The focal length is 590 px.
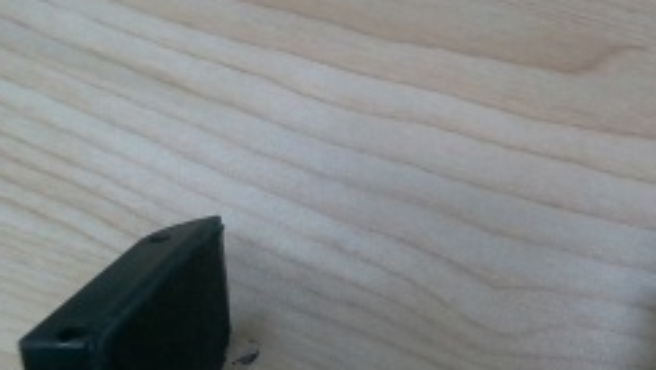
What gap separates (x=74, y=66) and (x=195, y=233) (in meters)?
0.08

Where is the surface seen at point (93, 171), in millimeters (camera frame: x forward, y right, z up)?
(126, -47, 2)

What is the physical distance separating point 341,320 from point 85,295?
0.149 feet

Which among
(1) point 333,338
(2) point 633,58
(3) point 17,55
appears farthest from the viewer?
(3) point 17,55

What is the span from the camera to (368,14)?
14.1cm

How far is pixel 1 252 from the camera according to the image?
11.9cm

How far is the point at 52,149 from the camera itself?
130 millimetres

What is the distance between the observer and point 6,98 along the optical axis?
0.14m

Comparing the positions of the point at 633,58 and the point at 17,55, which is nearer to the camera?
the point at 633,58

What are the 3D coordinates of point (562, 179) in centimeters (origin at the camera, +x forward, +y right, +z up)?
(11.2, 4.7, 0.1)

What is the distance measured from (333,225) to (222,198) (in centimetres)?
2.3

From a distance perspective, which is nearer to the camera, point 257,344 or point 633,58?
point 257,344

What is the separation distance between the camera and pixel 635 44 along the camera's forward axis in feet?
0.42

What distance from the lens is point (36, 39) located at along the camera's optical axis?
0.15m

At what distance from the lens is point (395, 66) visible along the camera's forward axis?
13.2cm

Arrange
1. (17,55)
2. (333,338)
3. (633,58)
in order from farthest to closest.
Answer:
(17,55), (633,58), (333,338)

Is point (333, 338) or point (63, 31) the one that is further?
point (63, 31)

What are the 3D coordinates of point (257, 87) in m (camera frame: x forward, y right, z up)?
(0.133, -0.015, 0.021)

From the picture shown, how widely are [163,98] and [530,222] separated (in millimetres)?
83

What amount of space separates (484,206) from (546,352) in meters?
0.03

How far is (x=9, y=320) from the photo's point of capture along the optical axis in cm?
11.1

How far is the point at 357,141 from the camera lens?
0.402ft
